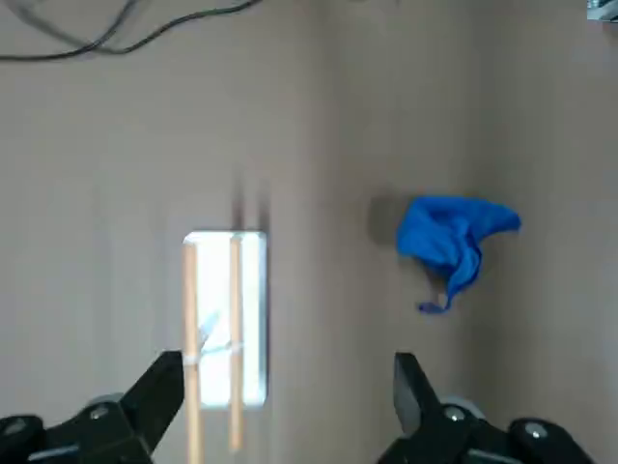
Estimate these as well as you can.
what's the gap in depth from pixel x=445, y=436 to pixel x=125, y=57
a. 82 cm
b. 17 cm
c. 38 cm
c
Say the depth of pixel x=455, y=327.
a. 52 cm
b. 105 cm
a
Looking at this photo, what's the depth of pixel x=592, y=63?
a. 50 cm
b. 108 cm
a
